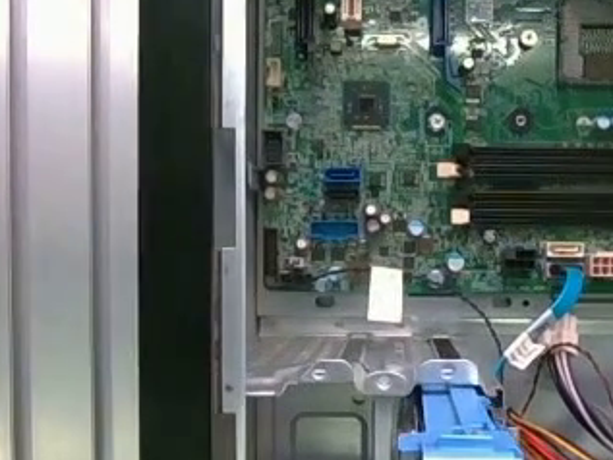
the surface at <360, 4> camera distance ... 349 millimeters
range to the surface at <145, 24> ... 208 millimeters
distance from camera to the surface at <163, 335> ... 206 millimeters
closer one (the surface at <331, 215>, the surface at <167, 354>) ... the surface at <167, 354>
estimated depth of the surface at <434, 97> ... 357 millimeters
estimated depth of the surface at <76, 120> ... 392 millimeters
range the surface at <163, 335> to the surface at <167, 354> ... 5 millimeters
